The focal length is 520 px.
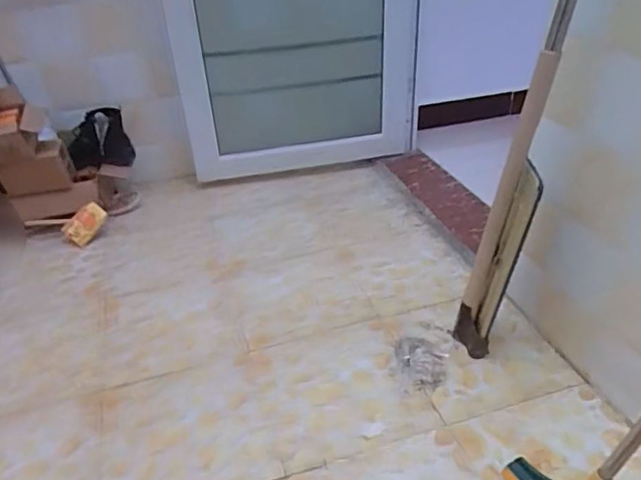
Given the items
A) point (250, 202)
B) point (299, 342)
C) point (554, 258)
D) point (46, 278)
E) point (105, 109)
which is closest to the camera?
point (554, 258)

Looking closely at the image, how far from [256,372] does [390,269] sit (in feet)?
1.518

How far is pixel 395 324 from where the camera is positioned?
1115 millimetres

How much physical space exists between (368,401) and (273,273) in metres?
0.453

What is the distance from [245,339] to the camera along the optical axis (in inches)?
43.30

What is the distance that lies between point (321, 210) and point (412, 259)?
33.7 centimetres

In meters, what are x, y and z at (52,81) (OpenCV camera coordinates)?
(-0.709, -0.420, 1.371)

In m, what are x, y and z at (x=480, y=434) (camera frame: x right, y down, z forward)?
(0.278, 0.338, 0.901)

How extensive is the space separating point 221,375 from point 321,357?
0.672 feet

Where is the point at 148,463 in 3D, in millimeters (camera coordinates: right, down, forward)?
(-286, 372, 862)

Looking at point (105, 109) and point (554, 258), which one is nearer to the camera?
point (554, 258)

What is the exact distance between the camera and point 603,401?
37.76 inches

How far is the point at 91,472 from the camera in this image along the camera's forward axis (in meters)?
0.835

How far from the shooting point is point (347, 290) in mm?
1237

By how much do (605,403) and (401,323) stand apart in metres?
0.401

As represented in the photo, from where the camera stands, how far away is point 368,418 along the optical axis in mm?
937

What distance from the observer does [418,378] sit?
0.999 metres

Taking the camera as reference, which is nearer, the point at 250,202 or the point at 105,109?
the point at 105,109

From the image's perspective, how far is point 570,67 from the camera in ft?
2.526

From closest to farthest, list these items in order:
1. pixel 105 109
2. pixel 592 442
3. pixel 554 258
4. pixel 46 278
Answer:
pixel 592 442 < pixel 554 258 < pixel 46 278 < pixel 105 109

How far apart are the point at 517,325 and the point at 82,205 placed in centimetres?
111.8

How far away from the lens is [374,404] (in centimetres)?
96.2

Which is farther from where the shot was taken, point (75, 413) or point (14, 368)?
point (14, 368)
